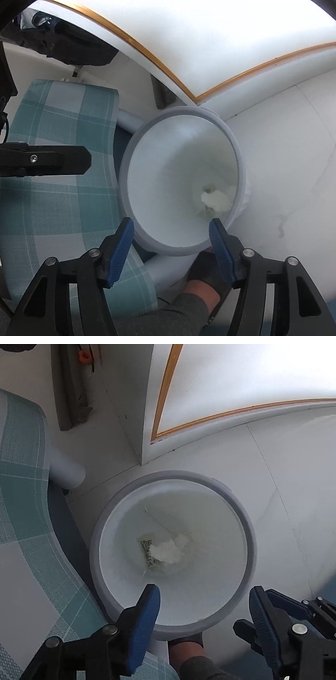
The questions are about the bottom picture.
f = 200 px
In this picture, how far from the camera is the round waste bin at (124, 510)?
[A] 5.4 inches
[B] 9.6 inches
B
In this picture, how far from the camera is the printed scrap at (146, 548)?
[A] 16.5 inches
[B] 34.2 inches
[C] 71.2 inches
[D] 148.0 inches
A
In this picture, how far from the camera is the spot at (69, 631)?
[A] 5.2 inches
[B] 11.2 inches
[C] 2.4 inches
A
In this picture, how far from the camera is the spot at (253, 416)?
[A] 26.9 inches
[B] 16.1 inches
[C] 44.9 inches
B
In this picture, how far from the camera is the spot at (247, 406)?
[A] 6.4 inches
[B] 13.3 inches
B
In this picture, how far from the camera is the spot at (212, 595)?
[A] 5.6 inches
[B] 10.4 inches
B
